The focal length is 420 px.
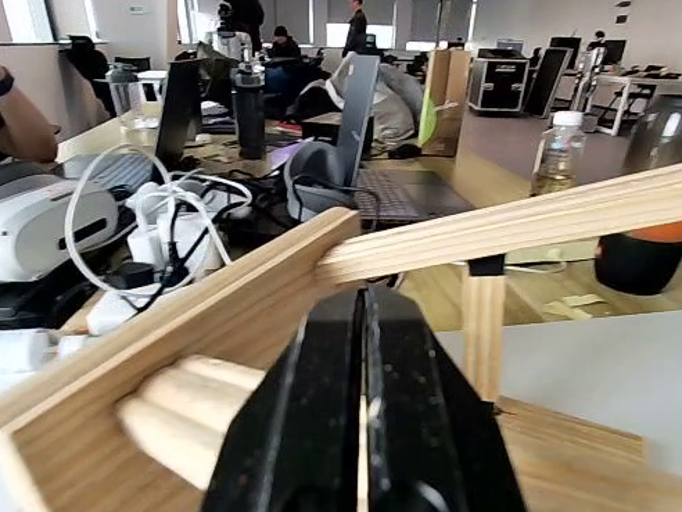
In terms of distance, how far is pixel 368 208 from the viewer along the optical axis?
28.82 inches

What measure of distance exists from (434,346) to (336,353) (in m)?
0.017

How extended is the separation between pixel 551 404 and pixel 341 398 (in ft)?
1.073

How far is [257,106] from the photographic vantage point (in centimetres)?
108.9

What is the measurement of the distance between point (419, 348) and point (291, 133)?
4.419ft

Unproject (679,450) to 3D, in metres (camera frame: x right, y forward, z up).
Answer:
(0.243, 0.285, -0.139)

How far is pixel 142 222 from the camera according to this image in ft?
1.569

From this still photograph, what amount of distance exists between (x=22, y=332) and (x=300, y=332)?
15.76 inches

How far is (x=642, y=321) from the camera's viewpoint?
0.428 metres

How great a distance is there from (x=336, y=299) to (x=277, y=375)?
0.025 metres

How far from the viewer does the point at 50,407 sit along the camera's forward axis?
13.0 centimetres

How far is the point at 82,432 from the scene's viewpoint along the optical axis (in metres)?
0.137

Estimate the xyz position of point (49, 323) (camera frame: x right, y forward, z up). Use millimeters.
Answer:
(-285, 427, -67)

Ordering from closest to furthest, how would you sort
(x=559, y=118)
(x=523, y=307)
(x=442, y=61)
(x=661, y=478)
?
(x=661, y=478)
(x=523, y=307)
(x=559, y=118)
(x=442, y=61)

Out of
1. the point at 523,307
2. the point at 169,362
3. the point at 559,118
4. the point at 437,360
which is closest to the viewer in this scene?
the point at 437,360

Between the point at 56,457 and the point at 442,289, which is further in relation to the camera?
the point at 442,289

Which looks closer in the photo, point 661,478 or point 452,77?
point 661,478

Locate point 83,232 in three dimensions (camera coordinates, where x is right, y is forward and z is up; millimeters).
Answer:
(-279, 477, 25)

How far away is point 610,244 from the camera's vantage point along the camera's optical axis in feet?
1.608

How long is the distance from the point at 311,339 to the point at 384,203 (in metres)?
0.699

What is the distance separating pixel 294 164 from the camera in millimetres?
665

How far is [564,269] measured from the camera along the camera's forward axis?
21.54 inches

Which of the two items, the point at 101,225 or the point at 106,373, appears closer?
the point at 106,373
